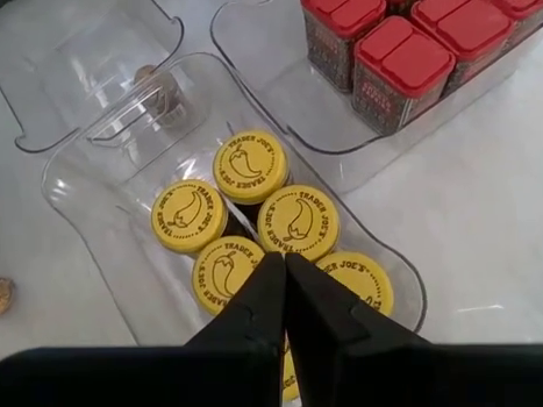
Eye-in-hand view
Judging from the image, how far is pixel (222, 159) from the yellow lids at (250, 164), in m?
0.020 m
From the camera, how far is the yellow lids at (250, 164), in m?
0.250 m
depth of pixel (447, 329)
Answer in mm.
302 mm
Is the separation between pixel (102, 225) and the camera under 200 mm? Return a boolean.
false
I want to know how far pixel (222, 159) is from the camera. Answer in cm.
25.5 cm
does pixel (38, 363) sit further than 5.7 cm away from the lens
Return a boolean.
false
